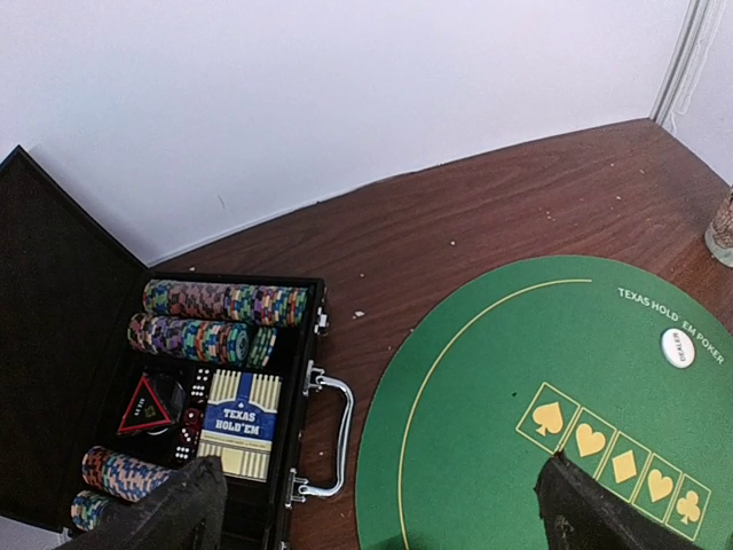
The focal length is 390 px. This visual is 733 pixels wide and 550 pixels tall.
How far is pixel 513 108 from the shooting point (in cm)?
50.0

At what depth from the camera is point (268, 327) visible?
1.147 feet

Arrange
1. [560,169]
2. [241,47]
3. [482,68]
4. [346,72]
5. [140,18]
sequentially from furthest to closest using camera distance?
1. [560,169]
2. [482,68]
3. [346,72]
4. [241,47]
5. [140,18]

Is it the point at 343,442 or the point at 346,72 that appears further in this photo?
the point at 346,72

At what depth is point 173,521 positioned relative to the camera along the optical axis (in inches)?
2.60

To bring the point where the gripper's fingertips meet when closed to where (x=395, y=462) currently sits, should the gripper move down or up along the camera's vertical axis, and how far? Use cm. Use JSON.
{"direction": "down", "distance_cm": 9.3}

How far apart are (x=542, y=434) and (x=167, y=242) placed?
1.540 ft

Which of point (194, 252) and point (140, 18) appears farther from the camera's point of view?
point (194, 252)

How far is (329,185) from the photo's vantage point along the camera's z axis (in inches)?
18.94

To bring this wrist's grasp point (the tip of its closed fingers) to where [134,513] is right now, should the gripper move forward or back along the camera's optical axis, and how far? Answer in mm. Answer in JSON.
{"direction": "back", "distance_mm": 34}

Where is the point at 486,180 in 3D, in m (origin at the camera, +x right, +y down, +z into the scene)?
(0.148, -0.144, 0.497)

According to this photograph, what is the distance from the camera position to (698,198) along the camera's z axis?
1.582 feet

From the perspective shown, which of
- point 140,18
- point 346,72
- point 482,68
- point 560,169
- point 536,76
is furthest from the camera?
point 560,169

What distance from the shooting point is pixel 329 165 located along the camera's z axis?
1.504 ft

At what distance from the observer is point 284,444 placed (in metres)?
0.281

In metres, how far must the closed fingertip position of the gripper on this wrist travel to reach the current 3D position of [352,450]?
0.228

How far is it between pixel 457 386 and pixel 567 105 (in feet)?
1.632

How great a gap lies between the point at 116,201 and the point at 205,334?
0.201 meters

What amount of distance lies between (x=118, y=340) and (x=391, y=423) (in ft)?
0.918

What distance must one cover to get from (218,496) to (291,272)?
0.339 metres

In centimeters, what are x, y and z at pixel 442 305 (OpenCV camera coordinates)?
(6.5, 1.9, 38.3)

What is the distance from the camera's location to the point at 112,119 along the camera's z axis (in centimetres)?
29.3

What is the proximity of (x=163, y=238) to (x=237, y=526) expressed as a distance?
0.344m

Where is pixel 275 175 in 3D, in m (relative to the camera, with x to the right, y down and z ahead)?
(-0.122, -0.132, 0.438)

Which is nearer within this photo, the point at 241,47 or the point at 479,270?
the point at 241,47

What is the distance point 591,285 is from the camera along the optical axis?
1.276ft

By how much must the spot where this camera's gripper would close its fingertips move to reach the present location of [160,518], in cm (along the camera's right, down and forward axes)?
(-4.6, -0.4, -3.2)
